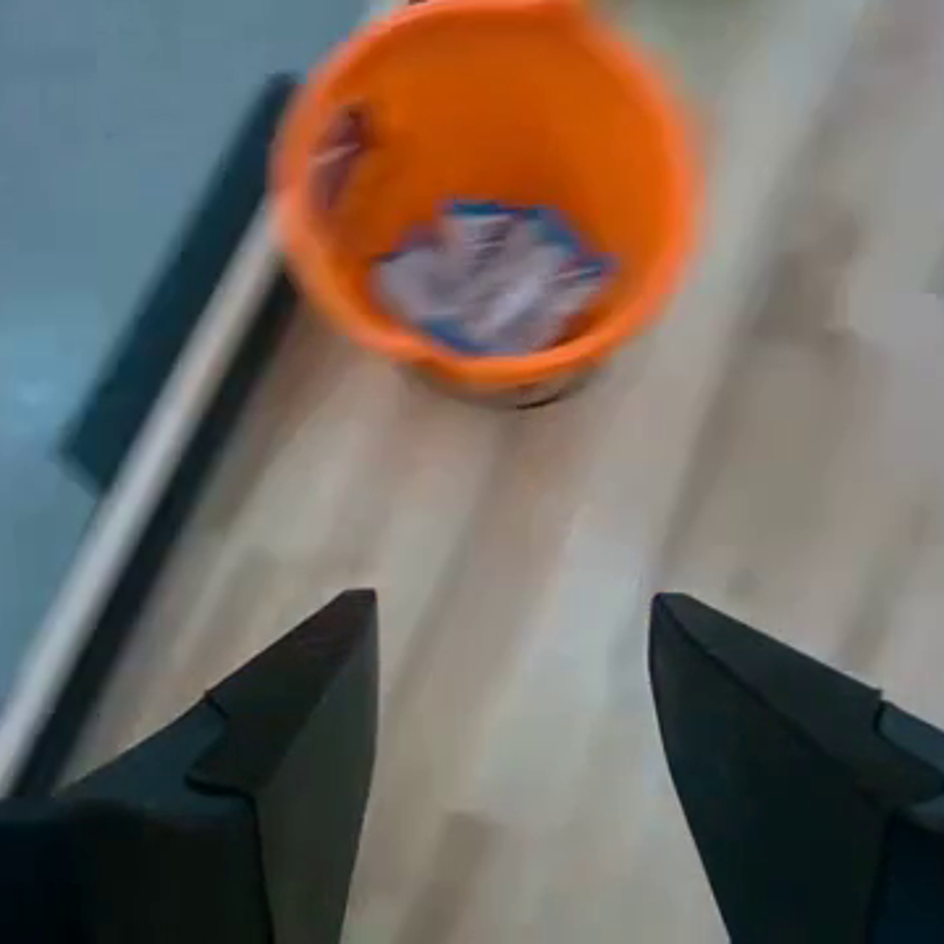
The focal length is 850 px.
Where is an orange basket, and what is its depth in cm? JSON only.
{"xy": [489, 100], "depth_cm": 39.7}
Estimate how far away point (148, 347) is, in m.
0.820
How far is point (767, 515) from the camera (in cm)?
45.4
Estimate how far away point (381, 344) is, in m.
0.324
